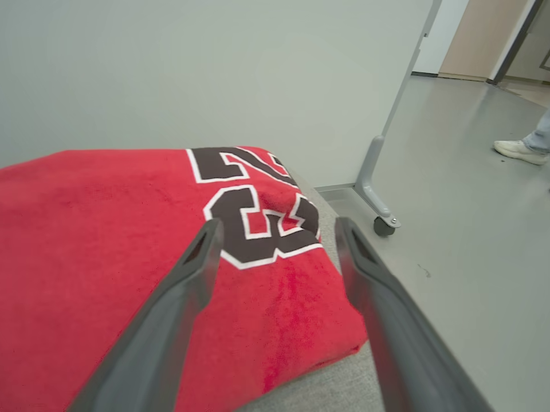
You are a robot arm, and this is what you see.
Using depth, how far is pixel (378, 308) from pixel (211, 102) in metres? Number only.
0.581
what is the distance from camera to pixel (307, 90) minus the distance to pixel (378, 308)
(in metres) Number only.
0.580
Pixel (209, 45) is it farther from camera than pixel (360, 149)?
Nope.
Out of pixel (37, 337) and pixel (358, 99), which one is the farther away?
pixel (358, 99)
Quick check: how far is pixel (360, 149) from pixel (307, 90) in metres? Number only.
0.262
Find the distance between pixel (211, 102) and the camera. (in metres) Number only.
0.576
Based on this photo, what's the distance between pixel (37, 337) and pixel (358, 99) in metres? Number only.
0.755
